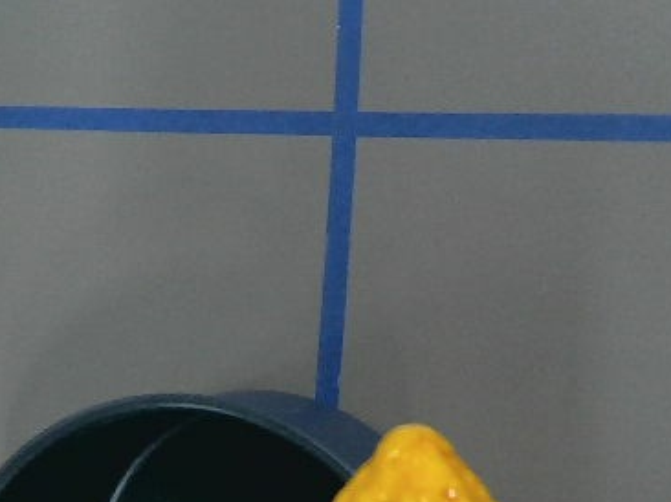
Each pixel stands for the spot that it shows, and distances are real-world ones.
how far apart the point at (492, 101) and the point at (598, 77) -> 1.6 inches
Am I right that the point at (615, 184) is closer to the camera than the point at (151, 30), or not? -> Yes
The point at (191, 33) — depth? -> 14.3 inches
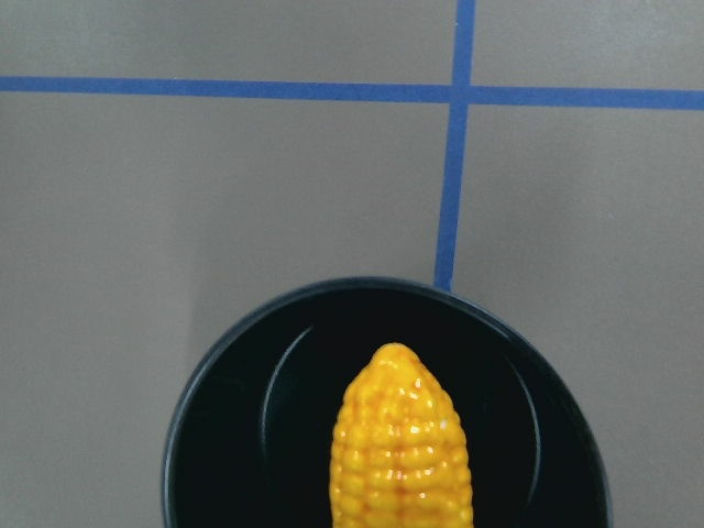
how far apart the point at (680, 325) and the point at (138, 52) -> 13.7 inches
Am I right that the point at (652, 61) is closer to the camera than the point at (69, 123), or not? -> Yes
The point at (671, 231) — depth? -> 10.1 inches
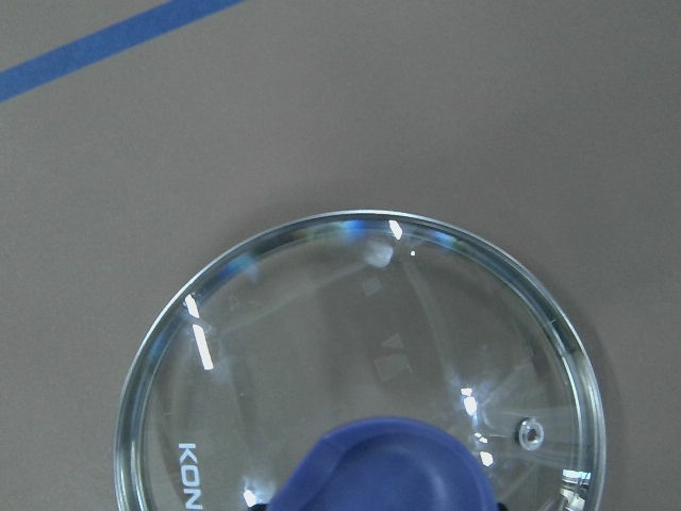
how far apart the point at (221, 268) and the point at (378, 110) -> 3.3 inches
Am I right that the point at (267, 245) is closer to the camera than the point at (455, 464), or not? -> No
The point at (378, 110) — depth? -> 7.4 inches
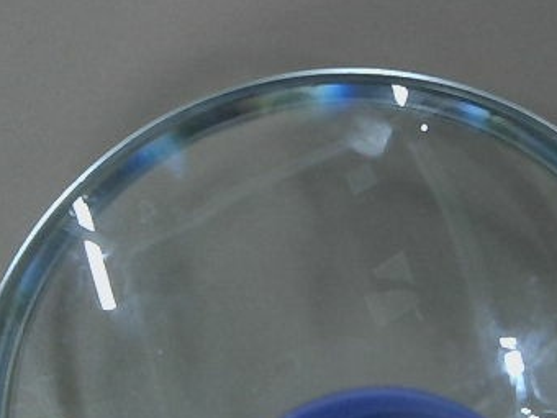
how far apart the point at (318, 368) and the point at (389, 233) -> 1.5 inches
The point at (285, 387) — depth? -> 7.8 inches
